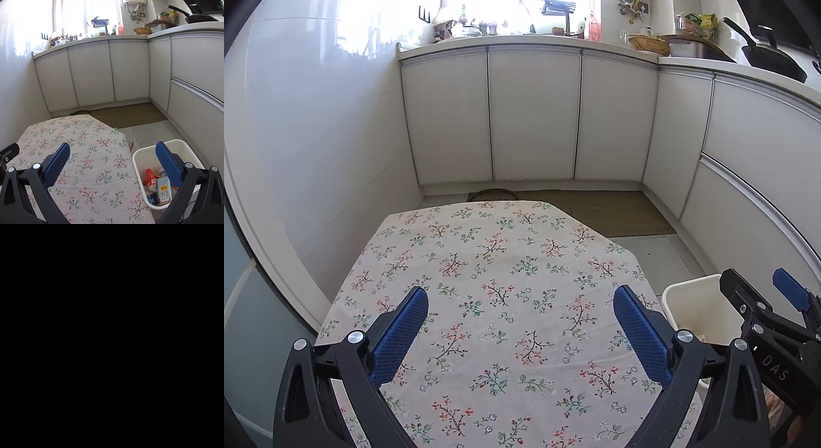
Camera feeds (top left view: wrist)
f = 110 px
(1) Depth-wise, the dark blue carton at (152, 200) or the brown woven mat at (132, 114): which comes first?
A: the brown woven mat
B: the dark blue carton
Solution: B
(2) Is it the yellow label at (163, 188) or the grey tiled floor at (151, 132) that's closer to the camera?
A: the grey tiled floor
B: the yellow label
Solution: B
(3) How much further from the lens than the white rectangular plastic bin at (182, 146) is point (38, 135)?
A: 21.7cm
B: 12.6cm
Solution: B
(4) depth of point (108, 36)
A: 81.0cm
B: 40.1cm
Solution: A
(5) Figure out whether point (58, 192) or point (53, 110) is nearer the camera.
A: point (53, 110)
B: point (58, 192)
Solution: B
